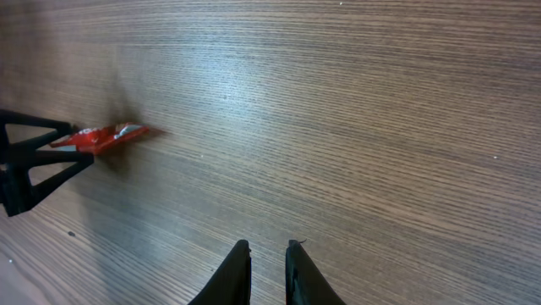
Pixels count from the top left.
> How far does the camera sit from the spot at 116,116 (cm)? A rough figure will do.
Roughly 31 cm.
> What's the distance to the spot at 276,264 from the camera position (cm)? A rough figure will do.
Roughly 23 cm.
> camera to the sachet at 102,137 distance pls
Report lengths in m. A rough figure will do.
Roughly 0.29 m.
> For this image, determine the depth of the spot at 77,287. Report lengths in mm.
Roughly 348 mm.
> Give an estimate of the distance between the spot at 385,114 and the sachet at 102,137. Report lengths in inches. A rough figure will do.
Roughly 11 in.
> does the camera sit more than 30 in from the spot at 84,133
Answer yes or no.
No.
